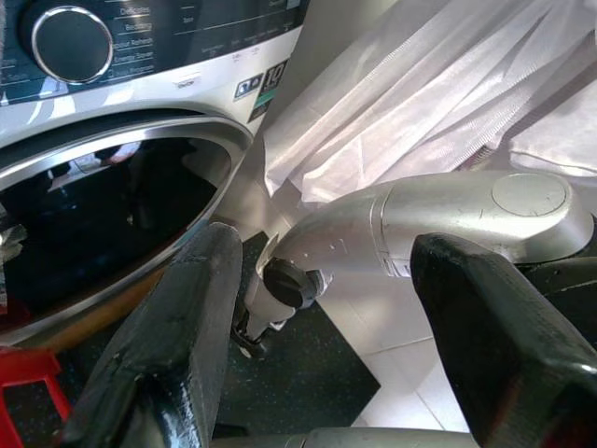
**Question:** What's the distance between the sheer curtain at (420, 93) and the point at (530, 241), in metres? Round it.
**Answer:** ~0.26 metres

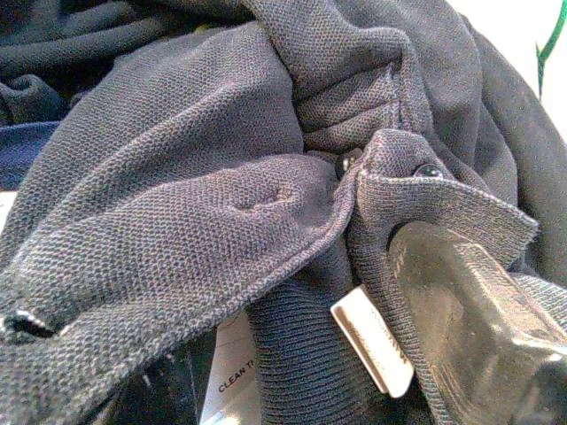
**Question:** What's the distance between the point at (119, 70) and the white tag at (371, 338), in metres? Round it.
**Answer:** ~0.09 metres

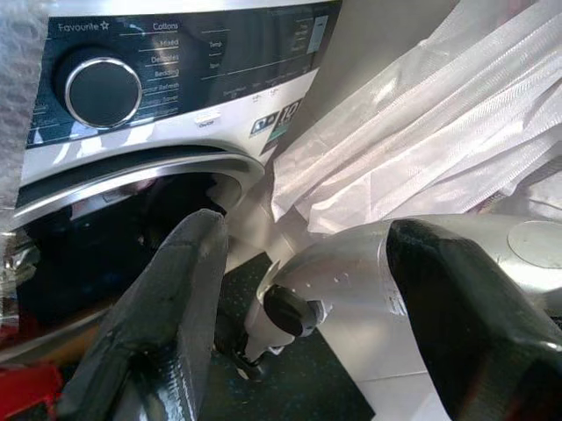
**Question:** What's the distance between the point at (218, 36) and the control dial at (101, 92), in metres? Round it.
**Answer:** ~0.10 metres

